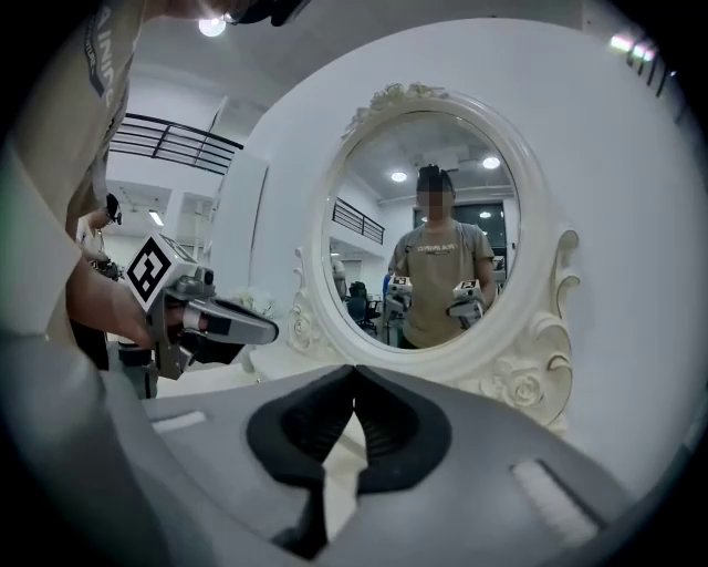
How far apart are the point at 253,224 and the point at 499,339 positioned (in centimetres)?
129.8

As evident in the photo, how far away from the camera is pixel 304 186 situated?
2.015 feet

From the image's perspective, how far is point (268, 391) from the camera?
0.207 ft

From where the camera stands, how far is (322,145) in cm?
56.0

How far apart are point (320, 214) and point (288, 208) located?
0.32 meters

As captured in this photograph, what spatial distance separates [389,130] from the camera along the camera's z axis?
37.6 cm

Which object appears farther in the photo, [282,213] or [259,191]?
[259,191]

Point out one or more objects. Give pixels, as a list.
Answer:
- mirror (431, 223)

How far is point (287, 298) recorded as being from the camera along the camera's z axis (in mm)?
538

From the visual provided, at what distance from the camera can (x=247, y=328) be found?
0.16 m

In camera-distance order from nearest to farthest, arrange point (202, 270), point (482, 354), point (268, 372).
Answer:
point (202, 270) < point (482, 354) < point (268, 372)

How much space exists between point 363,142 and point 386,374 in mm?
564

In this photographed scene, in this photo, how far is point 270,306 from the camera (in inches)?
20.21

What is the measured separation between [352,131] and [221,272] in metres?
1.01

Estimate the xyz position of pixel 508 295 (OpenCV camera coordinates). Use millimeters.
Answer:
(225, 19, 195)

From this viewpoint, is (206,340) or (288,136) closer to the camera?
(206,340)

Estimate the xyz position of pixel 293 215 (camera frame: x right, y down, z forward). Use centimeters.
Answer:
(-26.0, -28.0, 64.9)

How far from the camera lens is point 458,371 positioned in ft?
0.72
